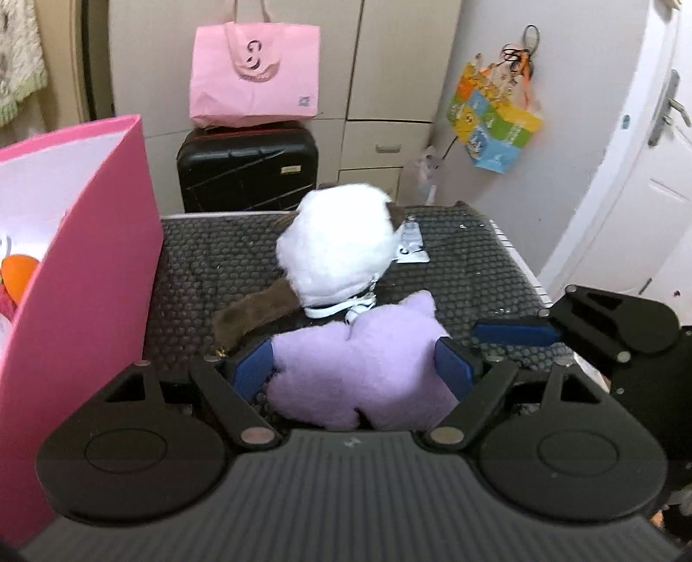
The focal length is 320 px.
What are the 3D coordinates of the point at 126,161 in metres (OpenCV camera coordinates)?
(-0.132, -0.063, 0.150)

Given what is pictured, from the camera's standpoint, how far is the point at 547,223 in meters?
0.684

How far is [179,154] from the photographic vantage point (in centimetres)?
66.1

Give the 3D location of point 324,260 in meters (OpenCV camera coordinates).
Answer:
(-0.015, -0.004, 0.186)

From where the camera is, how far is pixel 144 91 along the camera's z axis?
2.088 ft

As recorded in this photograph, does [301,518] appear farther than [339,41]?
No

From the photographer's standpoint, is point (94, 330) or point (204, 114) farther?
point (204, 114)

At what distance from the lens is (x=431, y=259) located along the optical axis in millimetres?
267

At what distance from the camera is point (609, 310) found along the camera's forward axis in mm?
139

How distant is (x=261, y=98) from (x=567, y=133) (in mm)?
721

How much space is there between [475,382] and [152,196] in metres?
0.243

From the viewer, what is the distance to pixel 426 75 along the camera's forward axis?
91.8 cm

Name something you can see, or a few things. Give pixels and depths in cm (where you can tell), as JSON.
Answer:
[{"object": "white door", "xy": [640, 173]}, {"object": "black suitcase", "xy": [247, 169], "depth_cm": 70.4}, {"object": "lilac plush", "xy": [363, 376], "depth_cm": 13.9}, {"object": "pink tote bag", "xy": [255, 74], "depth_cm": 64.3}, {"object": "open pink box", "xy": [87, 260], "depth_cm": 10.5}, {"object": "orange toy", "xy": [17, 270]}]

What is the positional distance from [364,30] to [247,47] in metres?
0.354

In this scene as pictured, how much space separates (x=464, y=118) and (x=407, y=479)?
0.905 meters

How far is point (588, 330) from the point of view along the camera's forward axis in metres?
0.139

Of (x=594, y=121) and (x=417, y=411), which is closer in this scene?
(x=417, y=411)

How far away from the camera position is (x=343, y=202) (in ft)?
0.628
